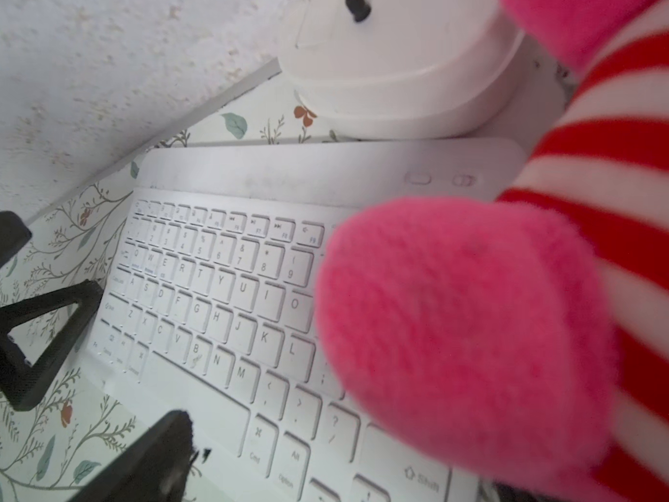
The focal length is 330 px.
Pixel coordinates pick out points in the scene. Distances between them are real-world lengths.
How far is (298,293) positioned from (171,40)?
18.8 centimetres

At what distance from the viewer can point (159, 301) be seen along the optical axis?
7.85 inches

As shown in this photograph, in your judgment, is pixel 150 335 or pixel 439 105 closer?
pixel 439 105

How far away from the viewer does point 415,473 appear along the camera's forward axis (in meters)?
0.106

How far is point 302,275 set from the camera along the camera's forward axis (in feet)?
0.489

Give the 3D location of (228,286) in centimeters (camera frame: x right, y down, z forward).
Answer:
(-5.6, 1.7, 17.2)

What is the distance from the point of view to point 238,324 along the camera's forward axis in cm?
16.3

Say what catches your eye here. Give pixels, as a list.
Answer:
- pink plush toy (483, 340)

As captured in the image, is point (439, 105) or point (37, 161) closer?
point (439, 105)

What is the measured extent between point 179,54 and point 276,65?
85 mm

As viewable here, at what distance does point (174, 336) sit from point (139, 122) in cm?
19.1

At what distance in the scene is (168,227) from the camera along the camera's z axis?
0.694 feet

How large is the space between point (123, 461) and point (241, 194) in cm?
13.1

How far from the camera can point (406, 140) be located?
0.452 ft

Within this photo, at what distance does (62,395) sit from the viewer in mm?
241

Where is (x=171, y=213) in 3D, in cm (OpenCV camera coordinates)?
(-10.6, -2.3, 21.3)

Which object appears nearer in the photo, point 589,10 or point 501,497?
point 589,10

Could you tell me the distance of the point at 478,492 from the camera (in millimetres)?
96
